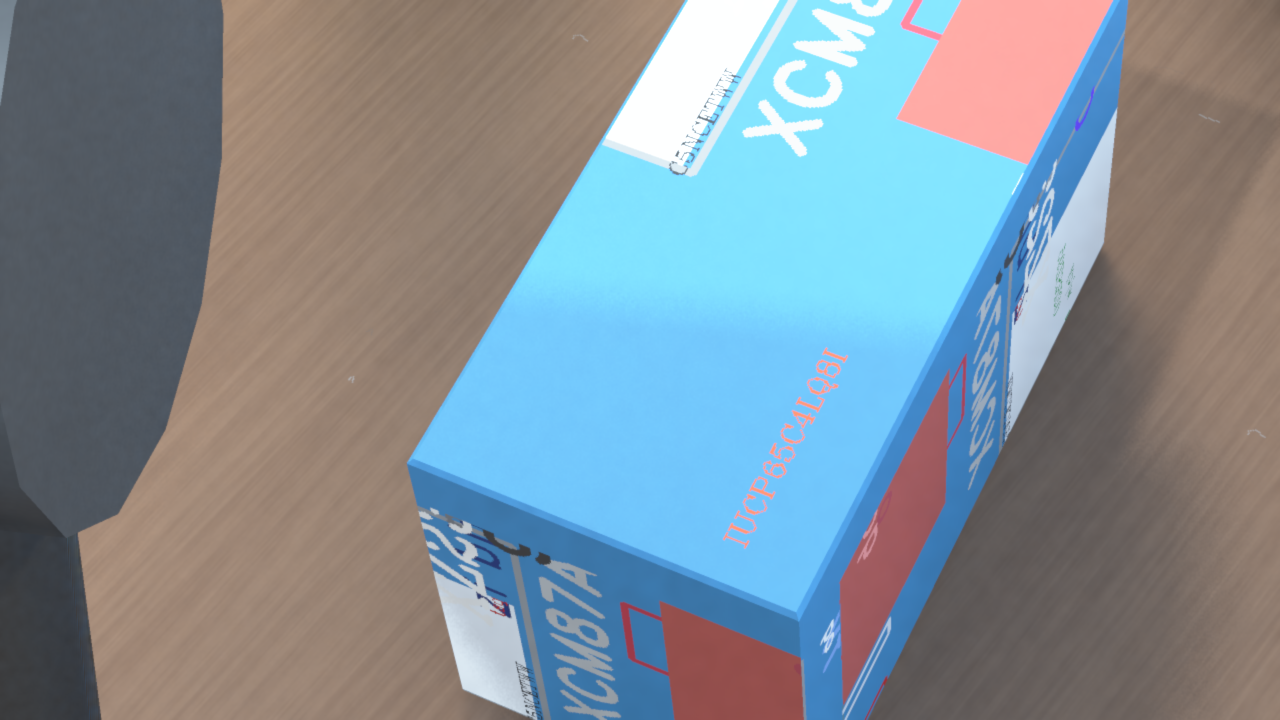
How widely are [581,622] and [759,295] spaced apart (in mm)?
58

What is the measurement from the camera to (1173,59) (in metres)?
0.606

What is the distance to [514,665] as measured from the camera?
52.5cm

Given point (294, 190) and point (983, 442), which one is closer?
point (983, 442)

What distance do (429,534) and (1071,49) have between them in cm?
12.8

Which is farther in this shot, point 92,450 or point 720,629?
point 720,629

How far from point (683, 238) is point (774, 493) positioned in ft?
0.157

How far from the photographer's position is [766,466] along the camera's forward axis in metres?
0.475

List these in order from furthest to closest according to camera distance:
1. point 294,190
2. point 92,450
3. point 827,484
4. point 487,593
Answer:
point 294,190
point 487,593
point 827,484
point 92,450

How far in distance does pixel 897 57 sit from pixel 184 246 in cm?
21.8

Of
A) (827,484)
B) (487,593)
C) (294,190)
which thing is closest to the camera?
(827,484)

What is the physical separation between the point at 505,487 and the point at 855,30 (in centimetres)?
9.9

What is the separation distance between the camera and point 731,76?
1.685ft

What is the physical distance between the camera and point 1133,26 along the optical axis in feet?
2.004

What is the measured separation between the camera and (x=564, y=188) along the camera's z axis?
1.966 ft

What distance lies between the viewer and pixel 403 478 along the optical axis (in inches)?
22.36

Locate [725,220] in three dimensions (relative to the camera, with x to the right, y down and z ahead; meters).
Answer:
(0.013, -0.022, 0.499)

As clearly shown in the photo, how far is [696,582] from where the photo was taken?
46.7 centimetres

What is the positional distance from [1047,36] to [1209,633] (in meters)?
0.106

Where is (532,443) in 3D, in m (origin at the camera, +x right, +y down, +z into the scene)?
(-0.016, 0.012, 0.479)

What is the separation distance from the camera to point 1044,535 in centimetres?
55.3

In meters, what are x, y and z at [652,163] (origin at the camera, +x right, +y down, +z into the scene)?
(0.002, -0.031, 0.506)

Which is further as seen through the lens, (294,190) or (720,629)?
(294,190)
